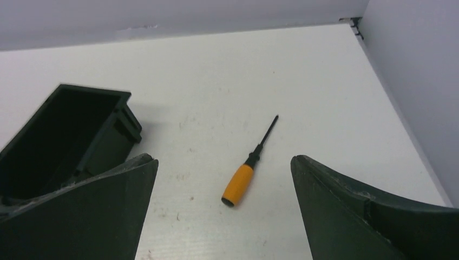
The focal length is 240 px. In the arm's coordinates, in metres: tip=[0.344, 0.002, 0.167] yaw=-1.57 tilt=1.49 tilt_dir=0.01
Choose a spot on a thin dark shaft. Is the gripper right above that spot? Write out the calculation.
Thin dark shaft: at (276, 117)
Going straight down, the gripper lands at: (237, 224)
Error right in the picture ≈ 0.066 m
Error up in the picture ≈ 0.157 m
Picture right, in the arm's axes = (cos(yaw), sin(yaw)) = (cos(-1.57), sin(-1.57)) = (0.001, -1.000)
Picture up, in the arm's axes = (-sin(yaw), cos(yaw)) = (1.000, 0.001)
Move = error right × picture right + error up × picture up = 0.066 × (0.001, -1.000) + 0.157 × (1.000, 0.001) = (0.157, -0.066) m
New position = tip + move = (0.344, 0.002) + (0.157, -0.066) = (0.501, -0.064) m
Distance to move = √(0.157² + (-0.066)²) = 0.170 m
Lined up (within 0.02 m)? 0.170 ≥ 0.02, so no
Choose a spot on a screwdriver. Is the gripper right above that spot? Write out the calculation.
Screwdriver: at (241, 179)
Going straight down, the gripper lands at: (237, 224)
Error right in the picture ≈ 0.008 m
Error up in the picture ≈ 0.051 m
Picture right, in the arm's axes = (cos(yaw), sin(yaw)) = (cos(-1.57), sin(-1.57)) = (0.001, -1.000)
Picture up, in the arm's axes = (-sin(yaw), cos(yaw)) = (1.000, 0.001)
Move = error right × picture right + error up × picture up = 0.008 × (0.001, -1.000) + 0.051 × (1.000, 0.001) = (0.051, -0.008) m
New position = tip + move = (0.344, 0.002) + (0.051, -0.008) = (0.395, -0.006) m
Distance to move = √(0.051² + (-0.008)²) = 0.052 m
Lined up (within 0.02 m)? 0.052 ≥ 0.02, so no
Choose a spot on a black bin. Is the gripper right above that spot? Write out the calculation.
Black bin: at (78, 135)
Going straight down, the gripper lands at: (237, 224)
Error right in the picture ≈ -0.253 m
Error up in the picture ≈ 0.140 m
Picture right, in the arm's axes = (cos(yaw), sin(yaw)) = (cos(-1.57), sin(-1.57)) = (0.001, -1.000)
Picture up, in the arm's axes = (-sin(yaw), cos(yaw)) = (1.000, 0.001)
Move = error right × picture right + error up × picture up = -0.253 × (0.001, -1.000) + 0.140 × (1.000, 0.001) = (0.140, 0.253) m
New position = tip + move = (0.344, 0.002) + (0.140, 0.253) = (0.484, 0.255) m
Distance to move = √(0.140² + 0.253²) = 0.289 m
Lined up (within 0.02 m)? 0.289 ≥ 0.02, so no
